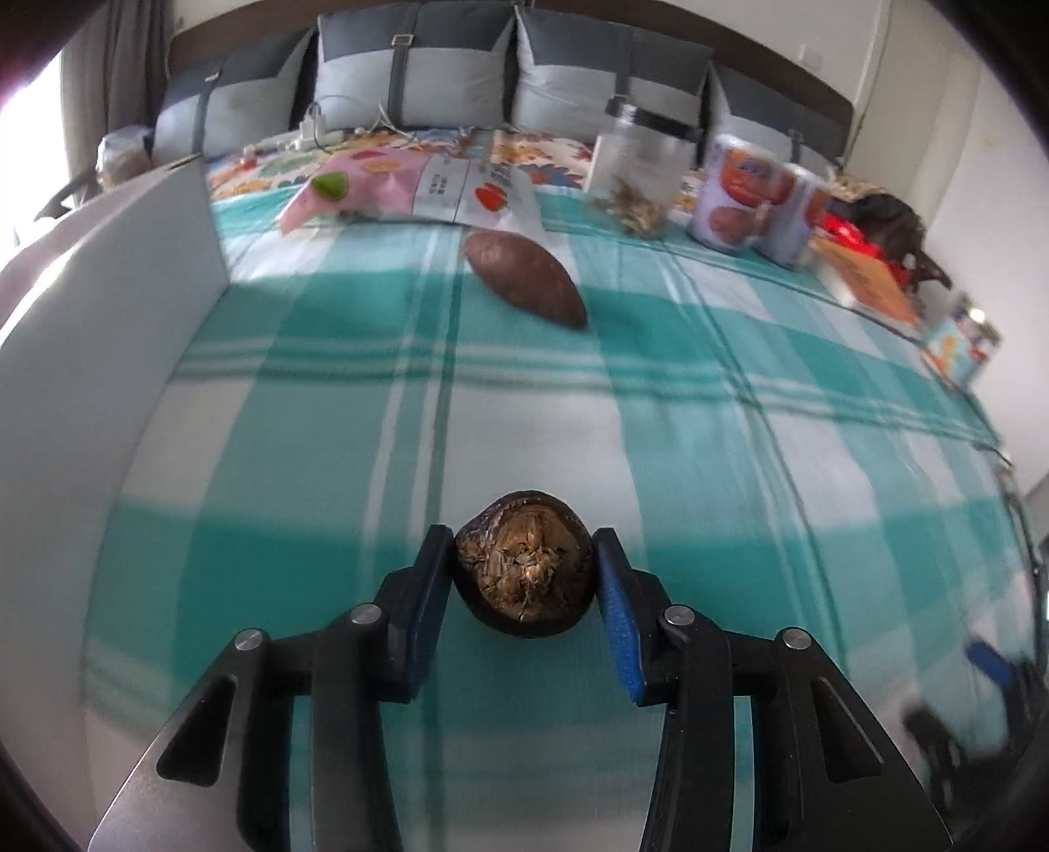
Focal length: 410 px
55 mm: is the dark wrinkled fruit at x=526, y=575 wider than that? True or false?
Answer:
false
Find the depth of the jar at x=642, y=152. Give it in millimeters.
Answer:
Roughly 273 mm.
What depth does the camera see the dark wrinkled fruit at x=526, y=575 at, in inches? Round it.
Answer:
Roughly 4 in from the viewpoint.
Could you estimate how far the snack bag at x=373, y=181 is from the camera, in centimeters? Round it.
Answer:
I'd estimate 25 cm.
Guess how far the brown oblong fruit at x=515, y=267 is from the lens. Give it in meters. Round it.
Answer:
0.21 m.
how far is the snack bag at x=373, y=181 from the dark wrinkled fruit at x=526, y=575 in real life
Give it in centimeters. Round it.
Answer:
Estimated: 30 cm.
